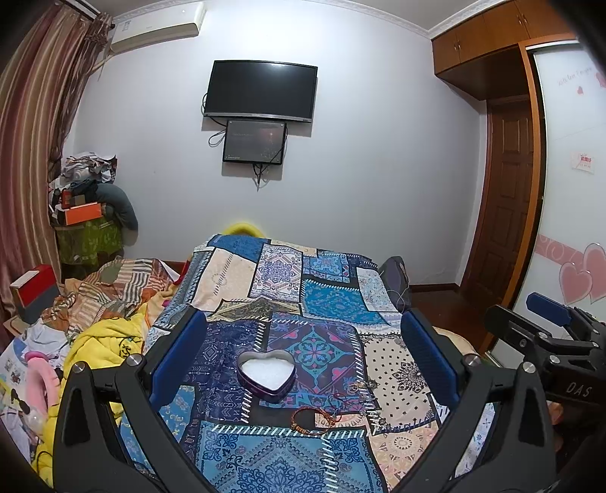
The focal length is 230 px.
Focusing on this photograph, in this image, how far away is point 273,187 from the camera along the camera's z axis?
1.560m

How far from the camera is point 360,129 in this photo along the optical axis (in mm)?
1512

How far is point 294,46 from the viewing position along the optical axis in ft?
4.096

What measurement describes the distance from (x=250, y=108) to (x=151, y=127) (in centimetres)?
76.7

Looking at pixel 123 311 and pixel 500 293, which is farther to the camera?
pixel 500 293

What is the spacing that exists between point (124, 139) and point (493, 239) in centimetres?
317.6

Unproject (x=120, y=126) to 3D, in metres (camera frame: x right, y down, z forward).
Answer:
(-1.422, -0.909, 1.205)

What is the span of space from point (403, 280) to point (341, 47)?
1.866 m

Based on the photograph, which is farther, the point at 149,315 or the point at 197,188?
the point at 197,188

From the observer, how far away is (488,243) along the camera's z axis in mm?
1628

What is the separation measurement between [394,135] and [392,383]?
66.97 inches

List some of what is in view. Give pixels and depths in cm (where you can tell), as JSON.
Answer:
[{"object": "wall television", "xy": [261, 91], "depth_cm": 128.2}, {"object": "white wardrobe door", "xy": [568, 152]}, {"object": "open heart-shaped tin", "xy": [266, 374], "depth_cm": 33.8}, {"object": "reddish-brown braided bracelet", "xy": [313, 419]}, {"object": "patchwork bedcover", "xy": [333, 300], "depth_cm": 78.3}]

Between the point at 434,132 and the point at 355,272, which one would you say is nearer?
the point at 355,272

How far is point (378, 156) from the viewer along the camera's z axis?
5.218 feet

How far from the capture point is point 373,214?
172.0cm

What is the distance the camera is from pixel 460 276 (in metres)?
2.017

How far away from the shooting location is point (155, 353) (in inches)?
2.80

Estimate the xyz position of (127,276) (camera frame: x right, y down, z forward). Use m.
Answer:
(-0.844, 0.153, 0.871)
